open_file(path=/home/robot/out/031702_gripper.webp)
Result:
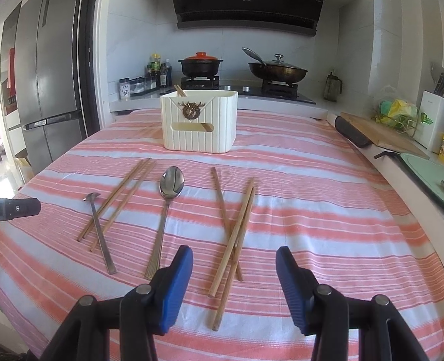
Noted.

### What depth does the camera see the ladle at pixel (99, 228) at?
approx. 24.3 centimeters

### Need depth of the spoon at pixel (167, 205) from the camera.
approx. 28.7 centimeters

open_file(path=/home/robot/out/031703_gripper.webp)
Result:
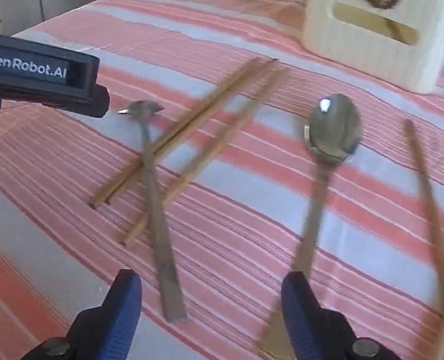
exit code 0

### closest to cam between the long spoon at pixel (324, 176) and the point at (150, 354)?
the point at (150, 354)

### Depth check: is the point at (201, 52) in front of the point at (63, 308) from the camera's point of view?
no

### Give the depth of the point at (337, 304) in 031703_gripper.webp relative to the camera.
approx. 16.1 centimeters

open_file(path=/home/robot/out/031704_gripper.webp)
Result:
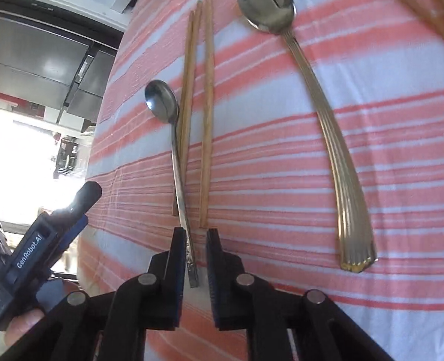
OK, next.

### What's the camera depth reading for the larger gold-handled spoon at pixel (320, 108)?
approx. 10.0 centimeters

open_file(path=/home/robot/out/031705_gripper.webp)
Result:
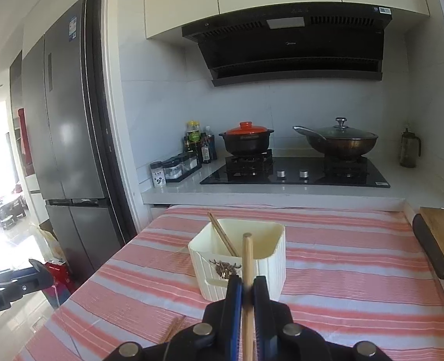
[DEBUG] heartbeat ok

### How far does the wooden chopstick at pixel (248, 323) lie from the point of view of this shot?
approx. 10.7 centimeters

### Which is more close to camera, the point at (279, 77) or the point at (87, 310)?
the point at (87, 310)

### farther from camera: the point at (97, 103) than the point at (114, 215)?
no

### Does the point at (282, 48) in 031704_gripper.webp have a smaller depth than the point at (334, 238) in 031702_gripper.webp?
yes

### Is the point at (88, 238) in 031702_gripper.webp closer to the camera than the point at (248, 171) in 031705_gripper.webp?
yes

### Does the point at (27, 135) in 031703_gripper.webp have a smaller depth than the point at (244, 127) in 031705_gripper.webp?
yes

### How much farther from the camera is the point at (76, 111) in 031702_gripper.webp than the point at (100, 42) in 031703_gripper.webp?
48.0 centimeters

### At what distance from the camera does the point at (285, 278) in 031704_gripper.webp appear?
approx. 9.6 centimeters

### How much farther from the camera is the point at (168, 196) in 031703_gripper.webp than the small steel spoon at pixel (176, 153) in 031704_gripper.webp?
3.2 centimeters

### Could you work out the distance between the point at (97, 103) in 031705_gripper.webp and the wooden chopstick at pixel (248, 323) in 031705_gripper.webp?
approx. 100.1 centimeters

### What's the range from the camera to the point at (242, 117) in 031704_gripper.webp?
approx. 13.6 centimeters

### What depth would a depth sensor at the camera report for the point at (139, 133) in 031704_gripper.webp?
approx. 24.2 centimeters

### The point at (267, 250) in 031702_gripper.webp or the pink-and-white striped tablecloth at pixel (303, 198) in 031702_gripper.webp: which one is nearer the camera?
the point at (267, 250) in 031702_gripper.webp

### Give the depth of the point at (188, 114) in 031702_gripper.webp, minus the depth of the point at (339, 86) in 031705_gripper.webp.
-67.6 centimeters

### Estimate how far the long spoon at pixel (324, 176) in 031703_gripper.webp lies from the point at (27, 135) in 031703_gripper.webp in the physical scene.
approx. 21.6 centimeters

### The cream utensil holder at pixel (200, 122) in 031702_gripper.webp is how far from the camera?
approx. 41.4 centimeters

